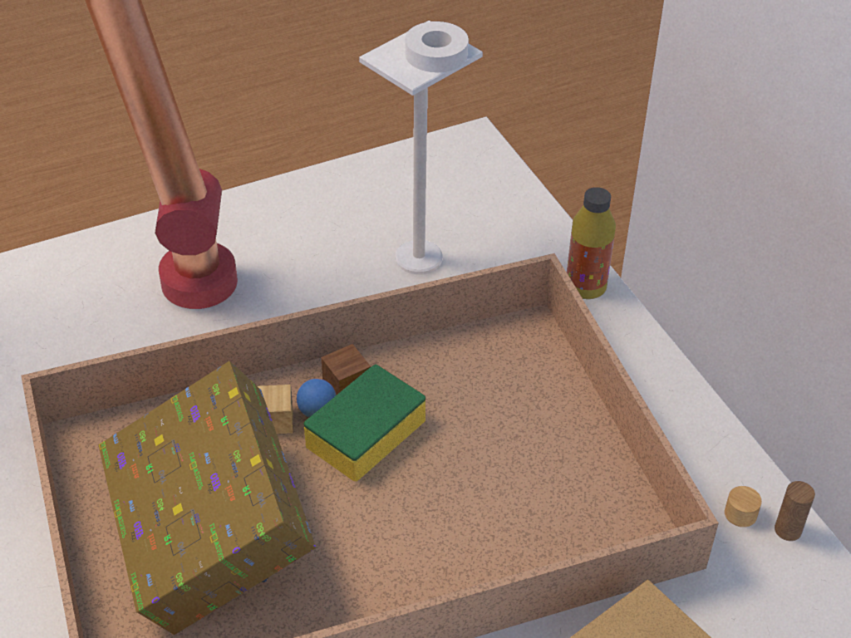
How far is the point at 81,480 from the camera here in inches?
55.54

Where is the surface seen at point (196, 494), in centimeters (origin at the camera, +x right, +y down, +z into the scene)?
(-21.5, 16.5, 128.2)

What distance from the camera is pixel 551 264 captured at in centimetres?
155.5

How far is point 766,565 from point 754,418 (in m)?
0.673

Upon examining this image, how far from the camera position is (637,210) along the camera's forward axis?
213.7 centimetres

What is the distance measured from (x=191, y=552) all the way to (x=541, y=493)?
37.1 centimetres

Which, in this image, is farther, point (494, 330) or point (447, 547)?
point (494, 330)

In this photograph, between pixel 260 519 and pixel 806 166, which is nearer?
pixel 260 519

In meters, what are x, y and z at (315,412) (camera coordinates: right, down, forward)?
(-0.117, 0.099, 1.449)

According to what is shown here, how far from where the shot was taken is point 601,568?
127.9 cm

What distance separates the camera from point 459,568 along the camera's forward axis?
133.9cm

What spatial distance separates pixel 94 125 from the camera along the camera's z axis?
336.4 cm

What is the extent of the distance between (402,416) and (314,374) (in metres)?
0.144

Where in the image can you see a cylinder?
(743, 506)

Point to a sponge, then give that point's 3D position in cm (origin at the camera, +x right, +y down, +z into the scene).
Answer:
(365, 422), at (-6.3, 10.7, 141.8)

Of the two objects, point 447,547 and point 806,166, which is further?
point 806,166

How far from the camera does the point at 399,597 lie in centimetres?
131.5

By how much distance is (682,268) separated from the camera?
2.060 meters

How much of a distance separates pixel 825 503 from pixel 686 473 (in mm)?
642
